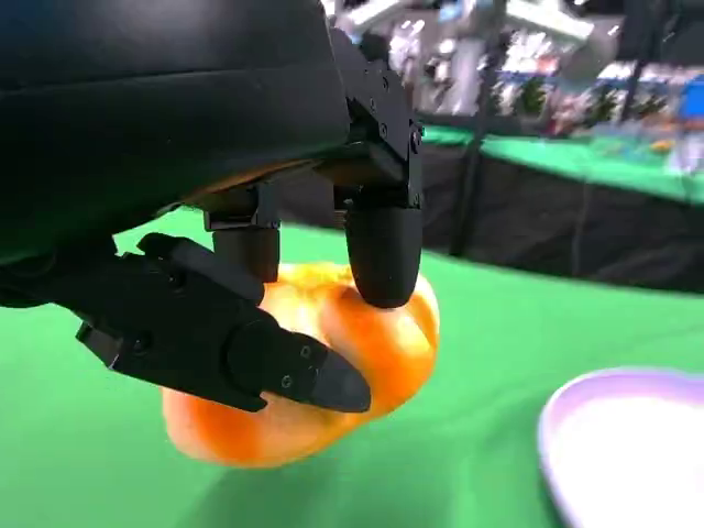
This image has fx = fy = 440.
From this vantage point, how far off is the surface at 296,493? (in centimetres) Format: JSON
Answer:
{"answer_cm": 20.5}
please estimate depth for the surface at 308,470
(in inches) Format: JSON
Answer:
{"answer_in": 8.6}
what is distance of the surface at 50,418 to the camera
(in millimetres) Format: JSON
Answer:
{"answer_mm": 239}
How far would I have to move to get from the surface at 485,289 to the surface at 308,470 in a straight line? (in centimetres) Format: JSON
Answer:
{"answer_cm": 29.1}
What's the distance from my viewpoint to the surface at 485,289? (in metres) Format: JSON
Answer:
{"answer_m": 0.450}
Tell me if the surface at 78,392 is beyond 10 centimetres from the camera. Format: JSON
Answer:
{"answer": true}
